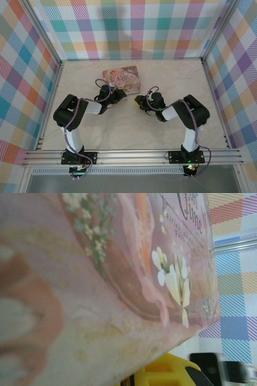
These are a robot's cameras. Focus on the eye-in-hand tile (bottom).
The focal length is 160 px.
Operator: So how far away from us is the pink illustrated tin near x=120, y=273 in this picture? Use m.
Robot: Its depth is about 0.054 meters.
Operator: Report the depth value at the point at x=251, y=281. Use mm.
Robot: Estimated at 615 millimeters.
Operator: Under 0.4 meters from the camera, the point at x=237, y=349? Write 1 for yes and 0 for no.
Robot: 0
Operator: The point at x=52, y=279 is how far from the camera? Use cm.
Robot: I'd say 3.8 centimeters.
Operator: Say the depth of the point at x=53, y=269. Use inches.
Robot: The camera is 1.5 inches from the point at x=53, y=269.
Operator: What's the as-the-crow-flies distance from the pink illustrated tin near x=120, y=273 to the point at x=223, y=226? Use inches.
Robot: It comes to 26.0 inches.
